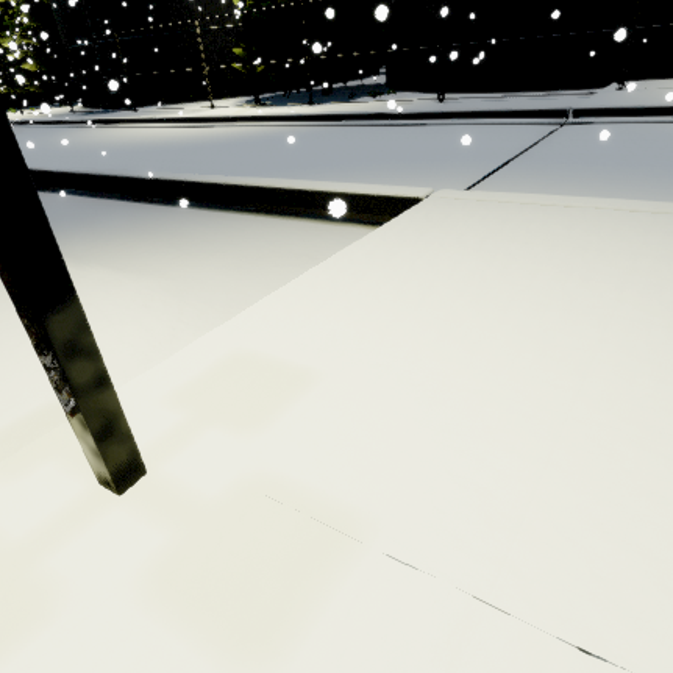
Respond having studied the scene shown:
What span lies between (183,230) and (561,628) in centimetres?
750

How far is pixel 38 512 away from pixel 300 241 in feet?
17.2

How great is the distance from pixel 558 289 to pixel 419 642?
3065 mm

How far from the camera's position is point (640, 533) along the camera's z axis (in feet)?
6.47

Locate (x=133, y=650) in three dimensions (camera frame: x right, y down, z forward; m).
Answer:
(-0.72, 1.12, 1.66)

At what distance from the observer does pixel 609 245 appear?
4.64 metres

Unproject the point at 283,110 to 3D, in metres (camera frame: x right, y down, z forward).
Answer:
(-2.01, -8.28, 19.35)

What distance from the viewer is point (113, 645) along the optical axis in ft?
5.50

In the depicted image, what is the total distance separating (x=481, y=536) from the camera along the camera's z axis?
201cm

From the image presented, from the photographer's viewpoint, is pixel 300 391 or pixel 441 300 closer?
pixel 300 391

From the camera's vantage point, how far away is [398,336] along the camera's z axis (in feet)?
11.5

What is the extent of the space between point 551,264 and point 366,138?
9.42 meters

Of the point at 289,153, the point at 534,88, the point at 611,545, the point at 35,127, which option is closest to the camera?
the point at 611,545

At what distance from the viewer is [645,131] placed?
1043cm

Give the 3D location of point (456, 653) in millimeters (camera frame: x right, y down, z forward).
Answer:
(402, 1066, 1596)

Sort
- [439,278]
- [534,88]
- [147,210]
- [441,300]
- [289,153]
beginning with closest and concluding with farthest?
[441,300] → [439,278] → [147,210] → [289,153] → [534,88]

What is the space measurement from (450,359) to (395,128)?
466 inches

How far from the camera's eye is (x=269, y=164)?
10.9m

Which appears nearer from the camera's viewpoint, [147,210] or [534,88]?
[147,210]

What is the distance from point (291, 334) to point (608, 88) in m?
15.1

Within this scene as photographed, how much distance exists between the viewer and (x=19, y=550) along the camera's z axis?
2.08 m

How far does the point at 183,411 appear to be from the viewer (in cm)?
291

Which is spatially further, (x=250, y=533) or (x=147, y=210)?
(x=147, y=210)
